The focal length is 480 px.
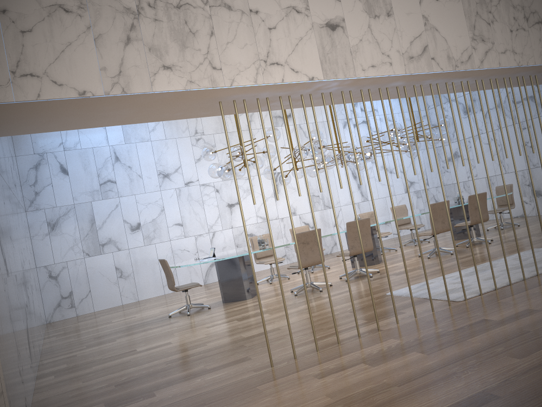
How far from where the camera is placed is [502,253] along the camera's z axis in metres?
7.94

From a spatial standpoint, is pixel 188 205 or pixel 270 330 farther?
pixel 188 205

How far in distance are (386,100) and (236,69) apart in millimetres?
11621

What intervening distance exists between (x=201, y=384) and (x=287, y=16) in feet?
11.2

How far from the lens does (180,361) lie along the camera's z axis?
5164 millimetres

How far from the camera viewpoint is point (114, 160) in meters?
11.5

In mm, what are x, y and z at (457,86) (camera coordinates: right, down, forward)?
(2382, -1495, 6179)

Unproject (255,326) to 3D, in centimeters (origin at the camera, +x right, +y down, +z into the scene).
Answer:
(-20, 157, 614)

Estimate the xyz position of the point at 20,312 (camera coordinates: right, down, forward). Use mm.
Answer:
(-2721, 1186, 5219)

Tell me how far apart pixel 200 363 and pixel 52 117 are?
275 centimetres

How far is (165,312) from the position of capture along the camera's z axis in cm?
875

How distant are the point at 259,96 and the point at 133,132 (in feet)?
25.4

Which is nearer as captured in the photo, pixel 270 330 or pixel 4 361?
pixel 4 361

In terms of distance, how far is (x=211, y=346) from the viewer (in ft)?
18.1

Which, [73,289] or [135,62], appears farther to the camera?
[73,289]

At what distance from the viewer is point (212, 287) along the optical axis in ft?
36.4

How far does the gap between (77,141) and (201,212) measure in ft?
11.0

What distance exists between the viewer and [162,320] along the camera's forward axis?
7.99 m

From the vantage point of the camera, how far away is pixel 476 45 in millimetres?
5429

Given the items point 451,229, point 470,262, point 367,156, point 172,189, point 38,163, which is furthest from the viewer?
point 172,189

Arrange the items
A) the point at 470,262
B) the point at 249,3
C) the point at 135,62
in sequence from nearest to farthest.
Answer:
the point at 135,62, the point at 249,3, the point at 470,262

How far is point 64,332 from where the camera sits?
28.7ft

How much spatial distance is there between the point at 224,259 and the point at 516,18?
203 inches
